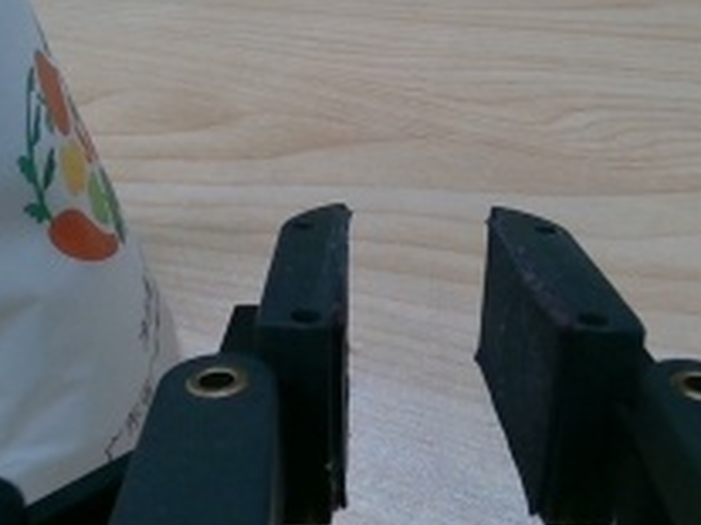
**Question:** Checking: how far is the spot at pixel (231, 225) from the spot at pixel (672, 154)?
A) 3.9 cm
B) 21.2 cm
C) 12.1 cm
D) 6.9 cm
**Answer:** C

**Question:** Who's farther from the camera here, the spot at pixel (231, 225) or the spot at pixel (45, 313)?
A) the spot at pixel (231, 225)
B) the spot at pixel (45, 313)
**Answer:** A

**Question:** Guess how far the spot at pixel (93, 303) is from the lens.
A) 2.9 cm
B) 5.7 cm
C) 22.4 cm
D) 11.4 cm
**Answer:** D

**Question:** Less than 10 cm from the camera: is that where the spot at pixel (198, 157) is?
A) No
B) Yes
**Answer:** A

